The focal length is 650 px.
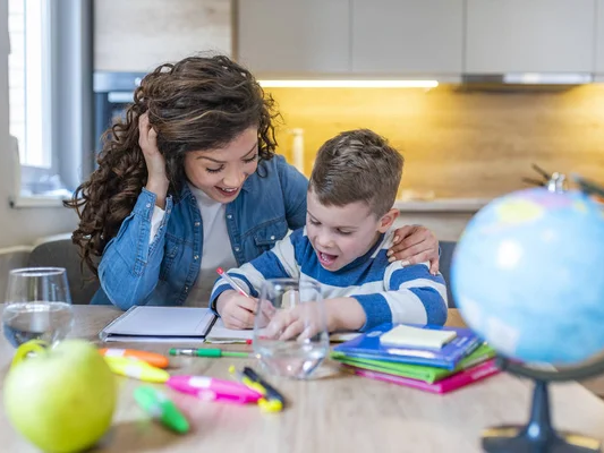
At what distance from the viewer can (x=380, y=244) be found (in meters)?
1.34

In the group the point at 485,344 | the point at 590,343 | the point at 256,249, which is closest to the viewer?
the point at 590,343

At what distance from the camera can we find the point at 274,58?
9.89 feet

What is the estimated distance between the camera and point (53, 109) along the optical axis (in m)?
2.72

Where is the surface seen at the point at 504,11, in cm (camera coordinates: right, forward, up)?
(93, 302, 99)

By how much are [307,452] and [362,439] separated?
6cm

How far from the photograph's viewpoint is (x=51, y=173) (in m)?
2.69

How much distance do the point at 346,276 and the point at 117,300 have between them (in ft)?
1.62

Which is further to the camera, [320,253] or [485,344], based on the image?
[320,253]

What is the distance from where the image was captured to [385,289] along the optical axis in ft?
4.13

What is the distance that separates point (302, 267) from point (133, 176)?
46 centimetres

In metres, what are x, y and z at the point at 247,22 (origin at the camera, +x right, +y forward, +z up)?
(-0.25, 3.00, 0.94)

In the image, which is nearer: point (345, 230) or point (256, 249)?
point (345, 230)

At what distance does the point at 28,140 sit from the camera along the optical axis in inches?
101

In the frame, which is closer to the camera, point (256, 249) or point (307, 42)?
point (256, 249)

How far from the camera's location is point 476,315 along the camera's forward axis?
1.83 feet

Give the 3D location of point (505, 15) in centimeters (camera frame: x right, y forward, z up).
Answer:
(94, 302, 97)

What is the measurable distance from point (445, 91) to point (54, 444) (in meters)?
3.08

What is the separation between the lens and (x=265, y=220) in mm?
1687

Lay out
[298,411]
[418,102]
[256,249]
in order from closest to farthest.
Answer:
[298,411], [256,249], [418,102]

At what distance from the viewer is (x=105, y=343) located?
1.00 metres

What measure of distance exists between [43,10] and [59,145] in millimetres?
550

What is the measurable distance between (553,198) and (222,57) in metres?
1.12
